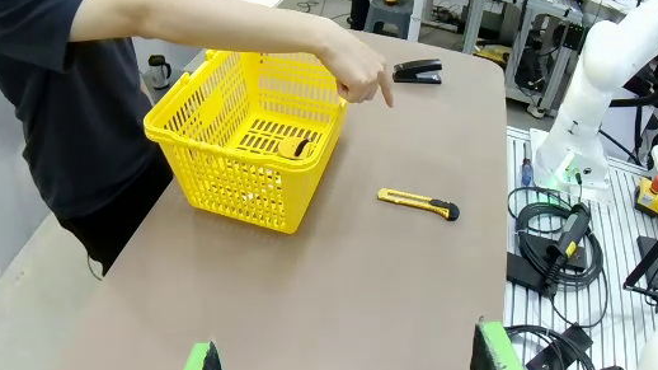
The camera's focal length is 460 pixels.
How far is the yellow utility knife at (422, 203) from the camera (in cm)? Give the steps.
Actual size ≈ 14.6 cm
Endpoints: (379, 190), (459, 214)
Size in the image = √((459 − 379)² + (214 − 190)²) = 84 px
Depth = focal length × actual size / size in the image = 460 × 14.6 / 84 = 80.0 cm
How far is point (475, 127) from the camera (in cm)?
94.9
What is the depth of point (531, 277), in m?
0.845
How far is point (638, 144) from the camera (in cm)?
195.3
